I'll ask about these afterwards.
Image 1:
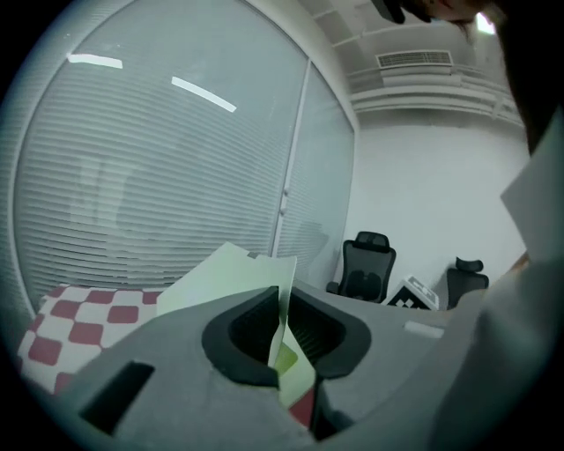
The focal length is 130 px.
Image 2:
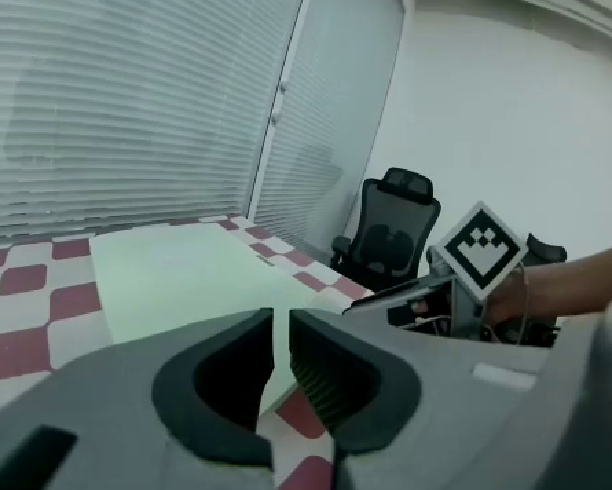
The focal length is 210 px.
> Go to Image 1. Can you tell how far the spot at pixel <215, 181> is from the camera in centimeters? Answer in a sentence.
The camera is separated from the spot at pixel <215, 181> by 44.5 cm.
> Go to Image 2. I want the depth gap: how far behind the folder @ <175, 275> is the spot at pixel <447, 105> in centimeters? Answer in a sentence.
With the folder @ <175, 275> set to zero depth, the spot at pixel <447, 105> sits at 93.6 cm.
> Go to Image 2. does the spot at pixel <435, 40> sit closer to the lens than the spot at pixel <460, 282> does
nope
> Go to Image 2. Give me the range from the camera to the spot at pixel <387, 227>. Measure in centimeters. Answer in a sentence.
By my estimate, the spot at pixel <387, 227> is 131.0 cm from the camera.
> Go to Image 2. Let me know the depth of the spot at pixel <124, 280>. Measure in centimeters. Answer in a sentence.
The camera depth at the spot at pixel <124, 280> is 20.0 cm.
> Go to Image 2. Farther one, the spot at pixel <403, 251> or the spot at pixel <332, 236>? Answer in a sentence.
Comparing the spot at pixel <332, 236> and the spot at pixel <403, 251>, the more distant object is the spot at pixel <332, 236>.
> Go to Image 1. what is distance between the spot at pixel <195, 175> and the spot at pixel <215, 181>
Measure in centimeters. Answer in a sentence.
The 3D distance between the spot at pixel <195, 175> and the spot at pixel <215, 181> comes to 7.6 cm.
